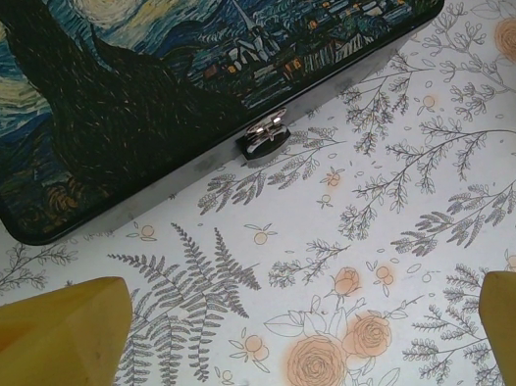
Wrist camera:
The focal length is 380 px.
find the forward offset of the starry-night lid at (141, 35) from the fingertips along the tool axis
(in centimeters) 11.8 centimeters.
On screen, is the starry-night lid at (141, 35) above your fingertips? Yes.
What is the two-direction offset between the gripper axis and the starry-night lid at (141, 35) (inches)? Left: 3.0 inches and up: 1.7 inches.
